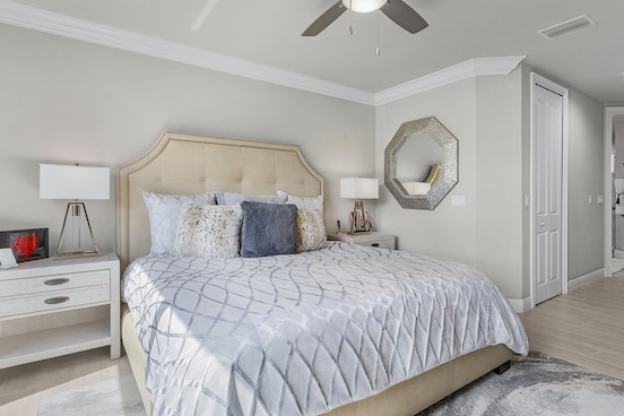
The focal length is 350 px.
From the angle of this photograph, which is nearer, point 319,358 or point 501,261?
point 319,358

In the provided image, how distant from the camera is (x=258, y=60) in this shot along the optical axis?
3536mm

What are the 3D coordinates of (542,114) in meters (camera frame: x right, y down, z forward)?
(2.54, -1.03, 3.70)

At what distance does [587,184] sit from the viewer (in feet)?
14.7

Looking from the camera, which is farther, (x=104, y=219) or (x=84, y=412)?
(x=104, y=219)

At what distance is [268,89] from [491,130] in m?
2.40

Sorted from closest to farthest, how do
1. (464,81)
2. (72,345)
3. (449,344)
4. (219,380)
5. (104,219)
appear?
1. (219,380)
2. (449,344)
3. (72,345)
4. (104,219)
5. (464,81)

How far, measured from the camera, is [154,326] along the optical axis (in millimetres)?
1568

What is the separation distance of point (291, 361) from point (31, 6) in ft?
10.3

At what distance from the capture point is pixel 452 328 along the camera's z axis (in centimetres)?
181

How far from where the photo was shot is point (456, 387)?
192cm

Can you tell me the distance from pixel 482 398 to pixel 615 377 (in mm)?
995

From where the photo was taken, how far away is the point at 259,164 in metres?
3.64

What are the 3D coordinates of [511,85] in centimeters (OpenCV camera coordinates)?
(202, -124, 340)

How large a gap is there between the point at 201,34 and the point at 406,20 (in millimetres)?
1764

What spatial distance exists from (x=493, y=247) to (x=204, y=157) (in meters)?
3.03

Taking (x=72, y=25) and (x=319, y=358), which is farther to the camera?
(x=72, y=25)

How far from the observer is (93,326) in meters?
2.78

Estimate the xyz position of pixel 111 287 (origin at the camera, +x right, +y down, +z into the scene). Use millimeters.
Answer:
(-1414, 562, 2565)

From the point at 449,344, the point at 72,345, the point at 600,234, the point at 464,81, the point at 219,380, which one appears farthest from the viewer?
the point at 600,234

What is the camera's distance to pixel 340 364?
138 centimetres

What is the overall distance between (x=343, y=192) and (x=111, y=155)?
7.71 feet

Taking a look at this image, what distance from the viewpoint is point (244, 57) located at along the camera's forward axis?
3.45m
